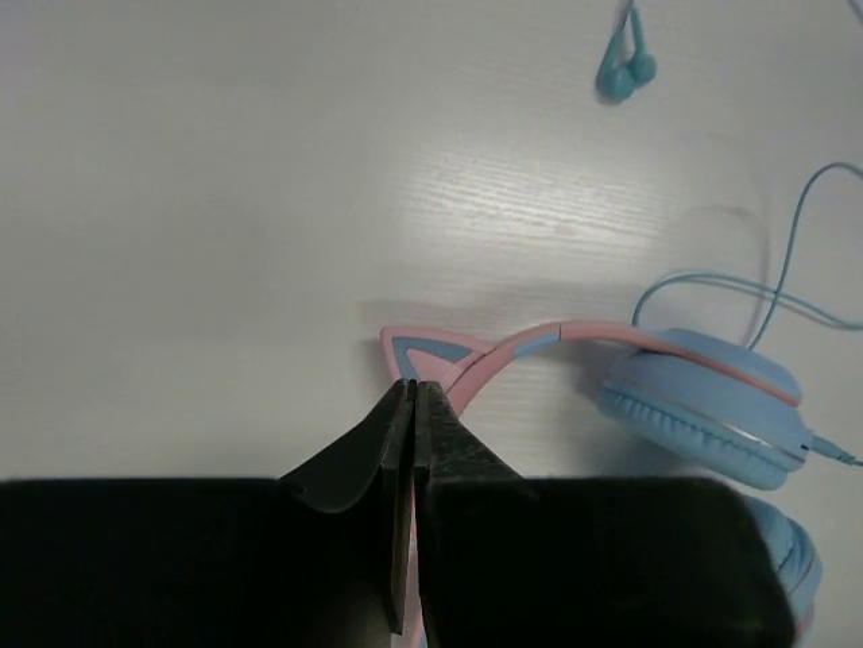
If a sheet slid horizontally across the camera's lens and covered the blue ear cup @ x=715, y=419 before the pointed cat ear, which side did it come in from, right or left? Right.
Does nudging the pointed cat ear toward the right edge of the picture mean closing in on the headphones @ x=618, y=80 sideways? Yes.
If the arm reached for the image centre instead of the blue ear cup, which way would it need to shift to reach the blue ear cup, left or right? Right.
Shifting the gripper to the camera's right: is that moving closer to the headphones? Yes.
